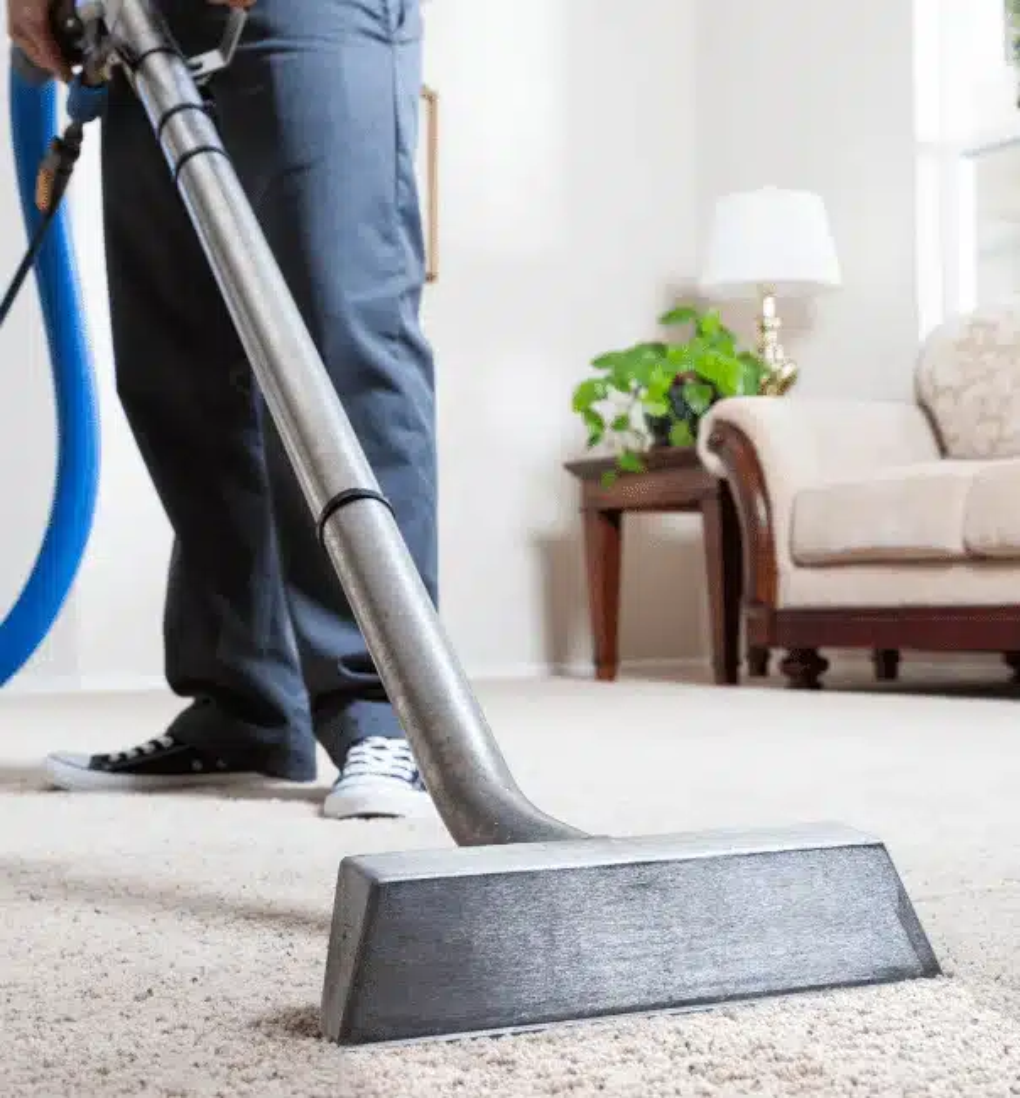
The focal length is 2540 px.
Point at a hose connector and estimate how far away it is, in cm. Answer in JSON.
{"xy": [58, 169], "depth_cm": 276.1}
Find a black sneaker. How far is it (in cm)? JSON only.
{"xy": [142, 769], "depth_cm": 305.4}
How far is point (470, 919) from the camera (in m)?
1.842
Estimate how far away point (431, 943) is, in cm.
183.4
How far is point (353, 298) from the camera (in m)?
2.866
